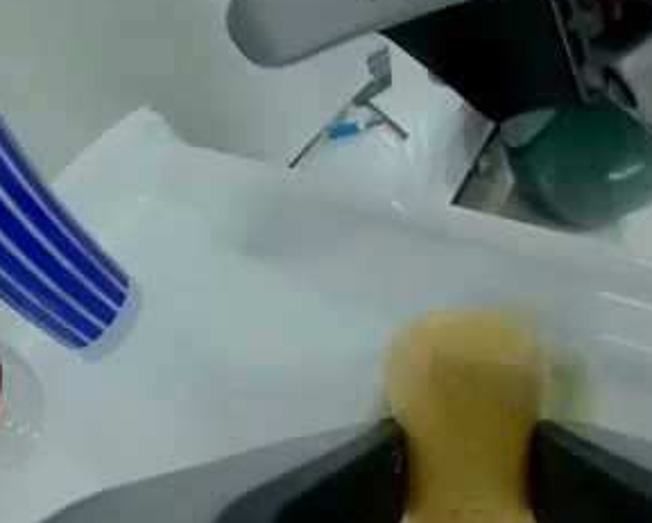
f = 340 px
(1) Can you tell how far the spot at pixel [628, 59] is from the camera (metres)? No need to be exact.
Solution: 0.06 metres
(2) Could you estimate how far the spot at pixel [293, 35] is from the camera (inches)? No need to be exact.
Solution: 3 inches
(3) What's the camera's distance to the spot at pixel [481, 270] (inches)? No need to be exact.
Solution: 6 inches
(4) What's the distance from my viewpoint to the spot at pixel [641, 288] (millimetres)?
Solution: 112 millimetres
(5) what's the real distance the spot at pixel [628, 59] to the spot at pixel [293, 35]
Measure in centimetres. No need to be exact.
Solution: 9 centimetres
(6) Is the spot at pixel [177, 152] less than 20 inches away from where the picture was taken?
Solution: yes
